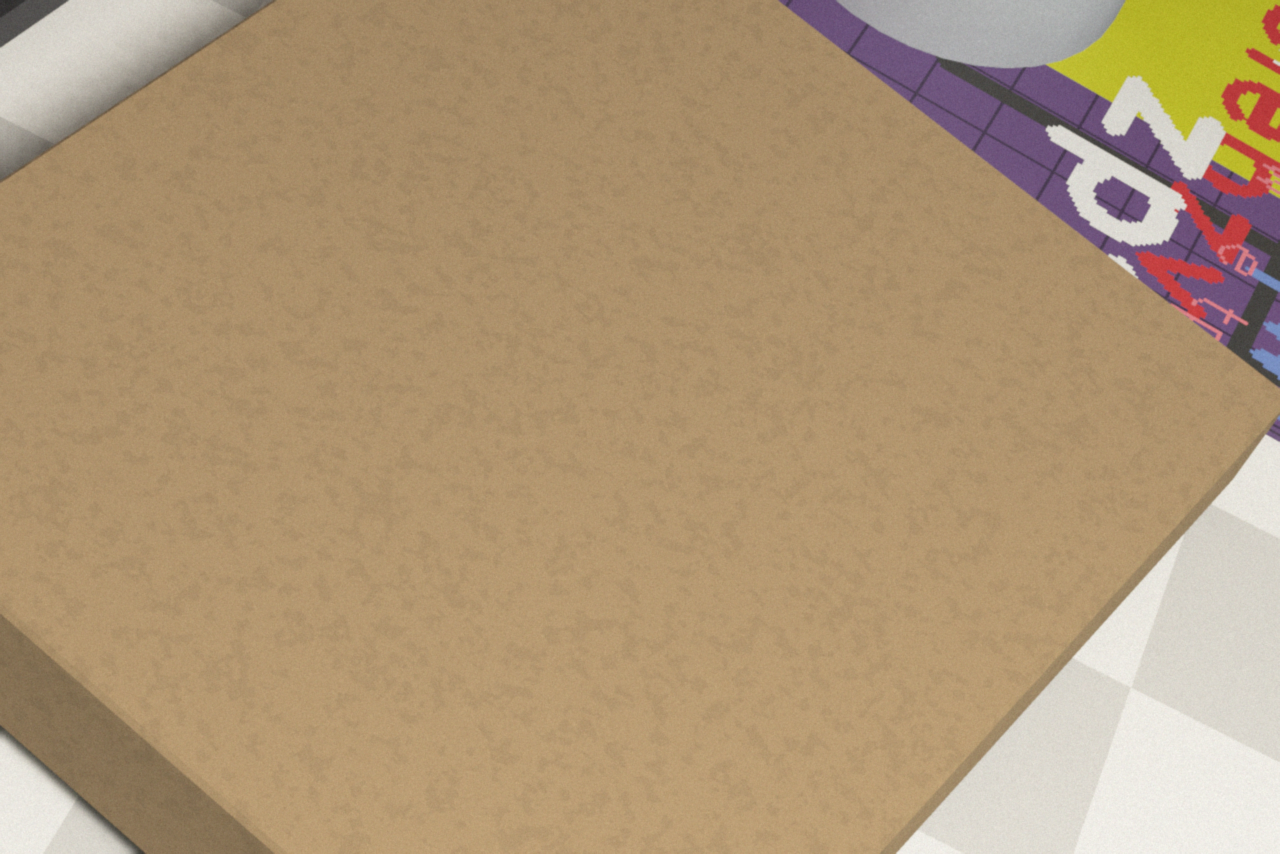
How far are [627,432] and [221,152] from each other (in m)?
0.07

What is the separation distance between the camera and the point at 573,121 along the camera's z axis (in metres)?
0.52

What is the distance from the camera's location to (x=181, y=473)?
17.84 inches

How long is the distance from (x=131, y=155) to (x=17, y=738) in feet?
0.30

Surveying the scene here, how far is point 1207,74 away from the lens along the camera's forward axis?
605 mm

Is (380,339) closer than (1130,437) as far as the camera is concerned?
Yes

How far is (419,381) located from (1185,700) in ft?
0.44

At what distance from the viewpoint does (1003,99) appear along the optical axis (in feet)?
1.92

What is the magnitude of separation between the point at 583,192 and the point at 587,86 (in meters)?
0.02

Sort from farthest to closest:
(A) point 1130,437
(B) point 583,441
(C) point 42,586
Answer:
(A) point 1130,437, (B) point 583,441, (C) point 42,586

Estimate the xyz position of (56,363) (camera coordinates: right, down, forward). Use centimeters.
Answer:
(-8.1, -0.9, 45.8)

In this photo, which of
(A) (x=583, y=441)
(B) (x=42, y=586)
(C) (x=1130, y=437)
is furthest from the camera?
(C) (x=1130, y=437)

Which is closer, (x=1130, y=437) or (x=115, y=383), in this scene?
(x=115, y=383)

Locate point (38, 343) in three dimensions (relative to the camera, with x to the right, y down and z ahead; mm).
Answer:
(-83, -12, 459)

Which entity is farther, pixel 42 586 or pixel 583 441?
pixel 583 441

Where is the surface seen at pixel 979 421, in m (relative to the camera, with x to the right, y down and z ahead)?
(0.051, -0.001, 0.503)

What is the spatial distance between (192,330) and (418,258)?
0.126 feet

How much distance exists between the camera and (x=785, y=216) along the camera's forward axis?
517 millimetres

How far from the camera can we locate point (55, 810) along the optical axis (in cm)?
44.6

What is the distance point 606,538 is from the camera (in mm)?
468

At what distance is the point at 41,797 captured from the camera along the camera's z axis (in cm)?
44.7

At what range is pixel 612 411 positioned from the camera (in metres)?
0.48

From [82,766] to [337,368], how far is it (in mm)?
69
